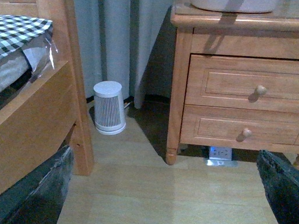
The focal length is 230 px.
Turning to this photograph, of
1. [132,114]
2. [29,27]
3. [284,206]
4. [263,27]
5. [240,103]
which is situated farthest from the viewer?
[132,114]

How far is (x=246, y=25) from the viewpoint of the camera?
1.719 feet

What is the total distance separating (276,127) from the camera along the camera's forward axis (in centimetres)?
67.0

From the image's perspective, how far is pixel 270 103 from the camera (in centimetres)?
63.0

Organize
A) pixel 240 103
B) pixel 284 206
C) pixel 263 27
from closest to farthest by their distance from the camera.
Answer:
pixel 284 206, pixel 263 27, pixel 240 103

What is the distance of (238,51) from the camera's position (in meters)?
0.57

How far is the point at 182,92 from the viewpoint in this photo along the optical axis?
0.64 metres

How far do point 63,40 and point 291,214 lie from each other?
0.52m

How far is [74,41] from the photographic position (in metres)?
0.54

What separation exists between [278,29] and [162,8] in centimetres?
45.8

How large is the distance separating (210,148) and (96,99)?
0.47 m

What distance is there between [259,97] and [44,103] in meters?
0.53

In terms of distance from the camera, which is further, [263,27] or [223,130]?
[223,130]

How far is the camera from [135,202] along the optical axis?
699mm

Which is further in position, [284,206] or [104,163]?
[104,163]

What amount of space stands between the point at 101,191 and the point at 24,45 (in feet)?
1.62

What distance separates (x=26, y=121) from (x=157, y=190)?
48.7cm

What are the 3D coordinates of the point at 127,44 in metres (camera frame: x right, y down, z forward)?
(-0.088, -0.271, 0.921)

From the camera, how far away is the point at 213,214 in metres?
0.67

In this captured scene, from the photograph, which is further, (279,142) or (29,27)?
(279,142)

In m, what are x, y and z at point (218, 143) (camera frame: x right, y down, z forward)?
(0.213, 0.097, 0.729)

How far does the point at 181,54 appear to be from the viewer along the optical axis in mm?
580

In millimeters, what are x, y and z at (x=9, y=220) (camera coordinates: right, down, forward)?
(-38, 29, 62)
